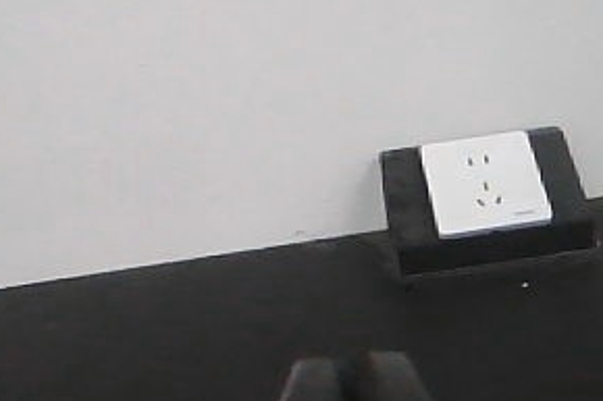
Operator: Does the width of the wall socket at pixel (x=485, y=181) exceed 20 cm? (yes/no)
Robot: no
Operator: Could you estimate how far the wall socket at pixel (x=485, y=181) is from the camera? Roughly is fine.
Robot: Approximately 0.77 m.
